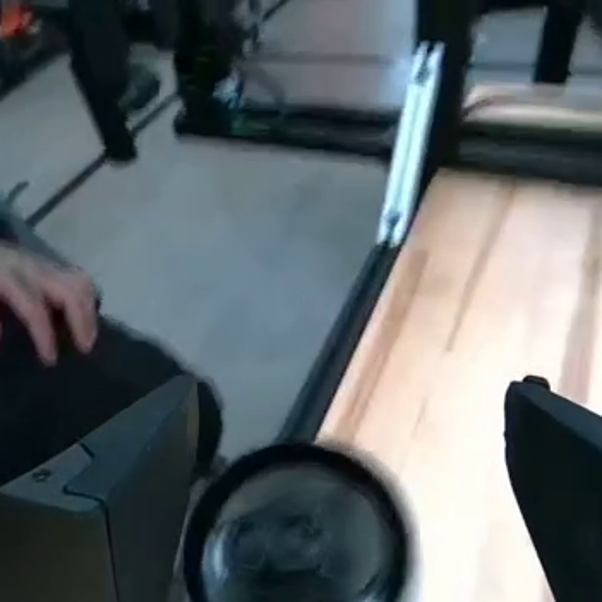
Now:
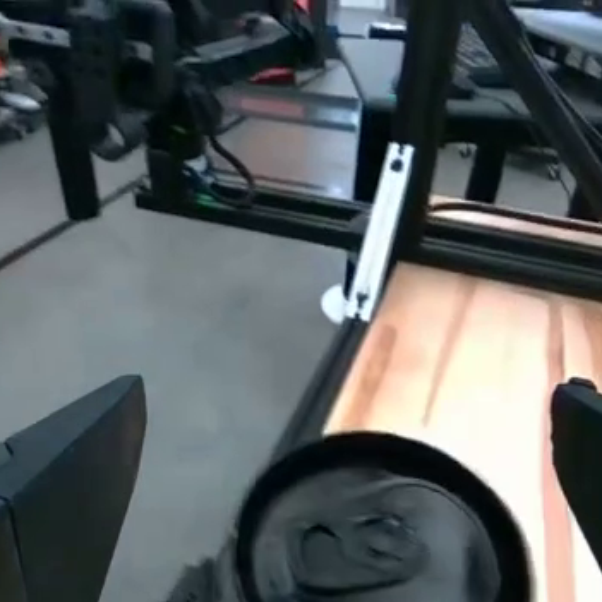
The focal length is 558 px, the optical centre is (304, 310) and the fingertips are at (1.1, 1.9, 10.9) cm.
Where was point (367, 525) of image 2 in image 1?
[287, 526]
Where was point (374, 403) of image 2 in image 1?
[402, 330]
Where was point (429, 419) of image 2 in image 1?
[454, 343]
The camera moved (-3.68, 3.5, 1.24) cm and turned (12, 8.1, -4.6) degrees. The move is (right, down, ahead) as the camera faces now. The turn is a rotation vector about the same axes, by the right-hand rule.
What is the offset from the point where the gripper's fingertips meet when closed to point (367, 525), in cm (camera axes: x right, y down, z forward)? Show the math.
Match in image 1: (287, 526)
Lens distortion: small
Corrected for the turn = (287, 526) rotated by (-12, -8.1, 4.6) degrees = (175, 674)
Parallax in x = 175 − 367 = -192 px
Pixels from centre = 175 − 304 = -129 px
Depth = (focal length × move right − pixels from centre × move ahead) ÷ parallax = (558 × (-3.68) − (-129) × 1.24) ÷ (-192) = (-2053.44 − (-159.96)) ÷ (-192) = -1893.48 ÷ (-192) = 9.9 cm
Right of the camera = (x − centre x) × depth ÷ focal length = (367 − 304) × 9.9 ÷ 558 = 1.1 cm
Down from the camera = (y − centre y) × depth ÷ focal length = (525 − 310) × 9.9 ÷ 558 = 3.8 cm
Offset = (right, down, depth) − fingertips = (1.1, 3.8, 9.9) − (1.1, 1.9, 10.9) = (0.0, 1.9, -1.0) cm
Between the fingers? maybe
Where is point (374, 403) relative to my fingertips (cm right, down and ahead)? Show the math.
Match in image 1: (402, 330)
Lens distortion: small
Corrected for the turn = (402, 330) rotated by (-12, -8.1, 4.6) degrees = (317, 453)
Parallax in x = 317 − 374 = -57 px
Pixels from centre = 317 − 304 = 13 px
Depth = (focal length × move right − pixels from centre × move ahead) ÷ parallax = (558 × (-3.68) − 13 × 1.24) ÷ (-57) = (-2053.44 − 16.12) ÷ (-57) = -2069.56 ÷ (-57) = 36.3 cm
Right of the camera = (x − centre x) × depth ÷ focal length = (374 − 304) × 36.3 ÷ 558 = 4.6 cm
Down from the camera = (y − centre y) × depth ÷ focal length = (403 − 310) × 36.3 ÷ 558 = 6.0 cm
Offset = (right, down, depth) − fingertips = (4.6, 6.0, 36.3) − (1.1, 1.9, 10.9) = (3.5, 4.1, 25.4) cm
Between the fingers? no
